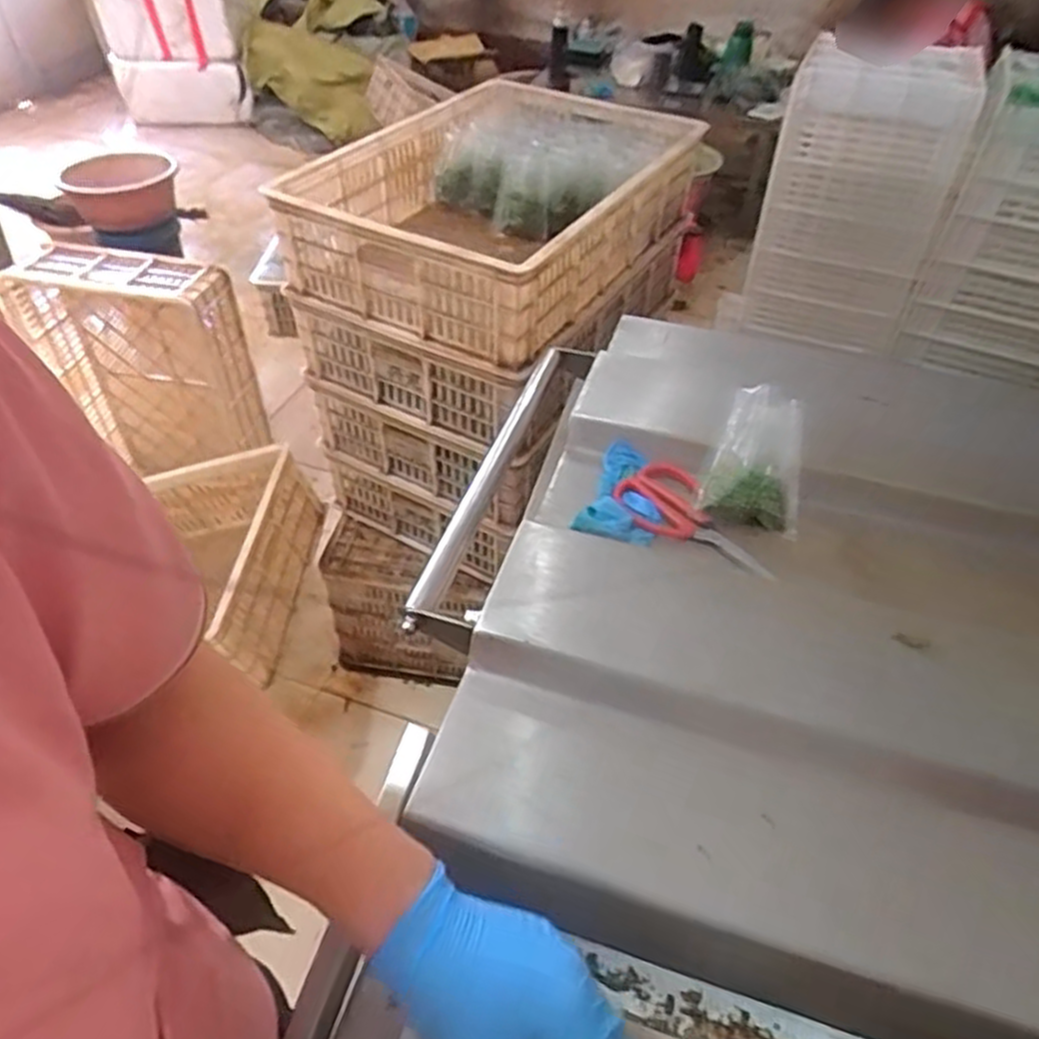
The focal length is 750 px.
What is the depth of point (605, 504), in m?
0.703
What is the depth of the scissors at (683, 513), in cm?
70.2
